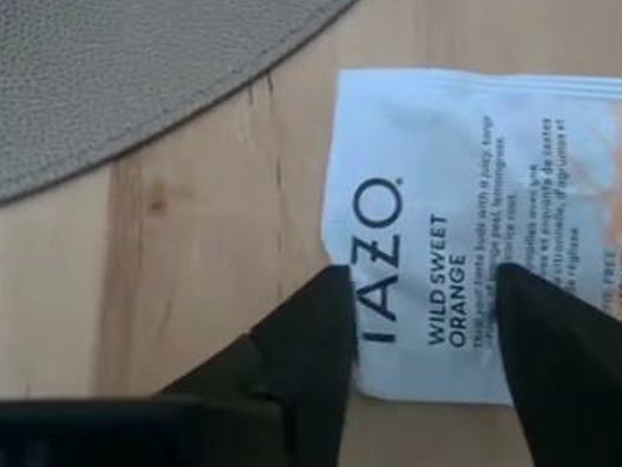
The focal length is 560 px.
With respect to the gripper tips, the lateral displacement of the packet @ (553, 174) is 0.023 m right.
